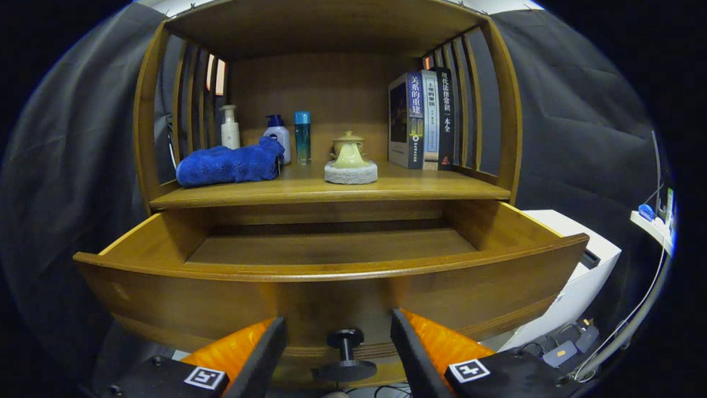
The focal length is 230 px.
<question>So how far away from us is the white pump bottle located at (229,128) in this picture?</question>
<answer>46.4 centimeters.</answer>
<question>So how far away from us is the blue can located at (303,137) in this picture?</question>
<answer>51.5 centimeters.</answer>
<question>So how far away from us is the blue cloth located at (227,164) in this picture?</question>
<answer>30.6 centimeters.</answer>
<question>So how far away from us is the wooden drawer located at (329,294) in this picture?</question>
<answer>12.4 centimeters.</answer>
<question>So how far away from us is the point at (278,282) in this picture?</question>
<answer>11.9 centimeters.</answer>
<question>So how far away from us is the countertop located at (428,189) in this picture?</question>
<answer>29.1 centimeters.</answer>
